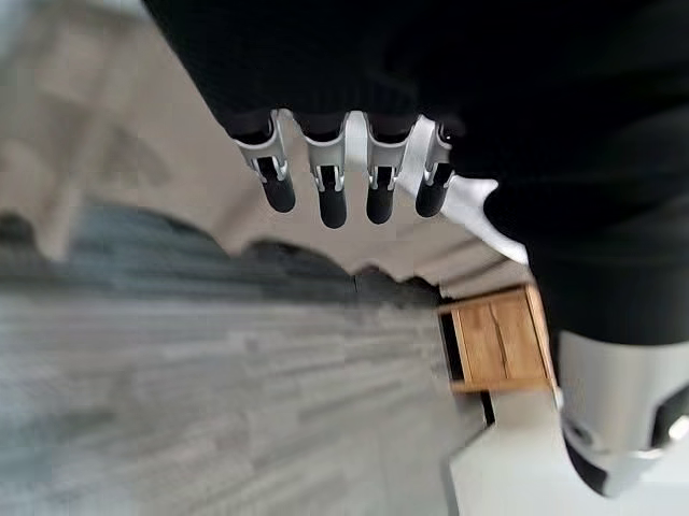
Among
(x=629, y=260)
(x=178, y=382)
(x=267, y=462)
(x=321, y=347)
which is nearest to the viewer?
(x=629, y=260)

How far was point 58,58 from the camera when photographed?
0.219 metres

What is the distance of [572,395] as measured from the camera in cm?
9.8

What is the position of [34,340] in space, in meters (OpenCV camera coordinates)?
(-0.449, 0.089, 0.477)

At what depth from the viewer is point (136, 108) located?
27.8 centimetres

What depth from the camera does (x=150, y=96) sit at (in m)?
0.271

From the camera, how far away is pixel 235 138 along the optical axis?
4.15 inches

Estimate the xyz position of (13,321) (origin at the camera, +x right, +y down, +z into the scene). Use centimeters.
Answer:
(-46.8, 6.2, 46.4)

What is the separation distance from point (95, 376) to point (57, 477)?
0.138m

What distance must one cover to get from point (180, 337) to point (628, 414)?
67.2 centimetres

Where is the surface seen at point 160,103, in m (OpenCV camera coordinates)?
(-0.159, -0.145, 0.281)

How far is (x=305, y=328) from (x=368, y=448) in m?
0.399

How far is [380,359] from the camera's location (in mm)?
1072

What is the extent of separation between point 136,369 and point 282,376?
0.305 meters

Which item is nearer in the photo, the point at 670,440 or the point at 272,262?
the point at 670,440

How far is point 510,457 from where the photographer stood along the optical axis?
119.5 cm

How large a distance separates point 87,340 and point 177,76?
0.458 meters

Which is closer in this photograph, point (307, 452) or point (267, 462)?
point (267, 462)

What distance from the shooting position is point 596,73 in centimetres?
4.6

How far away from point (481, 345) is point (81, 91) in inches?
53.14

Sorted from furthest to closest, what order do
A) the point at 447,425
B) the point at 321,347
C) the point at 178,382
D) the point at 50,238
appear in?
the point at 447,425 > the point at 321,347 > the point at 178,382 > the point at 50,238

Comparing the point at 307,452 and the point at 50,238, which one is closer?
the point at 50,238

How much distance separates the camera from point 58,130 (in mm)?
272
